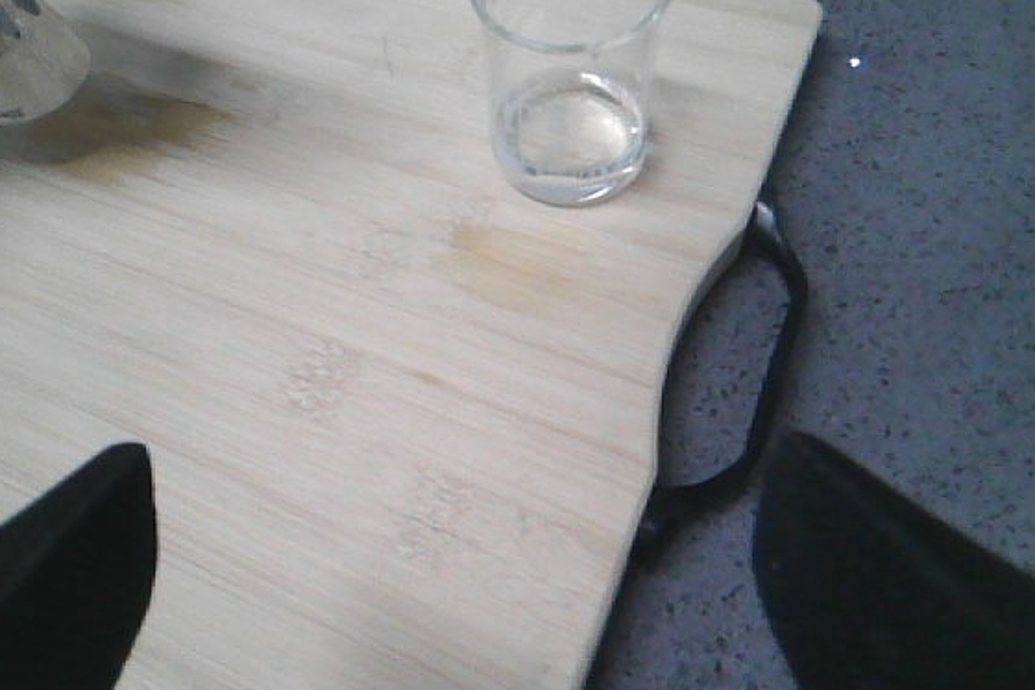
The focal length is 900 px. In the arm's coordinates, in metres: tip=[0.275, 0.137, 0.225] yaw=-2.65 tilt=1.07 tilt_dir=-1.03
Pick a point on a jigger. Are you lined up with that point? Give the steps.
Jigger: pixel (12, 58)
Going straight down, the gripper lands at: (516, 688)
Gap right in the image ≈ -0.127 m
Gap up in the image ≈ 0.157 m
Image right, in the arm's axes = (cos(yaw), sin(yaw)) = (cos(-2.65), sin(-2.65)) = (-0.882, -0.472)
Image up, in the arm's axes = (-sin(yaw), cos(yaw)) = (0.472, -0.882)
Move = gap right × image right + gap up × image up = -0.127 × (-0.882, -0.472) + 0.157 × (0.472, -0.882) = (0.186, -0.079) m
New position = tip + move = (0.275, 0.137) + (0.186, -0.079) = (0.461, 0.058) m
Length of the move = √(0.186² + (-0.079)²) = 0.202 m
Lined up (within 0.02 m)? 0.202 ≥ 0.02, so no
